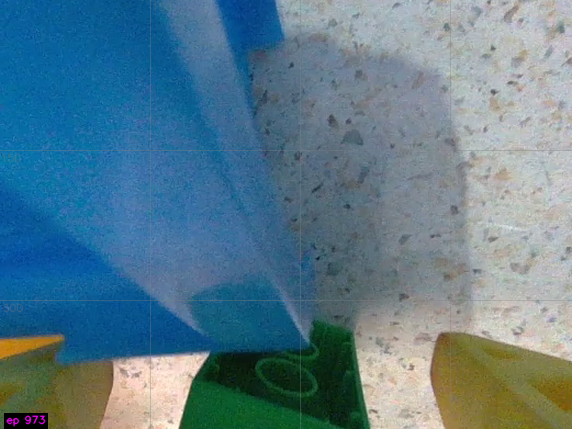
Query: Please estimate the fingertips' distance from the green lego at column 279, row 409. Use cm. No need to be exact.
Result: roughly 2 centimeters
